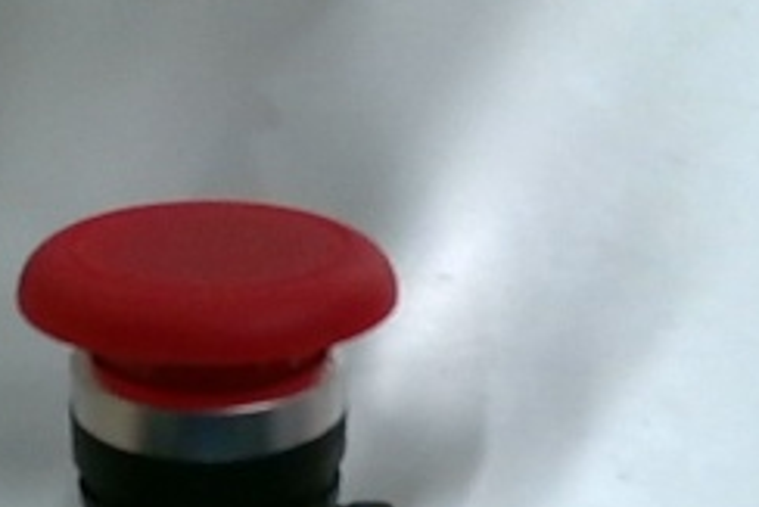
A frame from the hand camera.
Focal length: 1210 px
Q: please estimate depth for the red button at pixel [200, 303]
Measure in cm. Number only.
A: 12.6
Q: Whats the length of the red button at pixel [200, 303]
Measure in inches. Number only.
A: 1.6
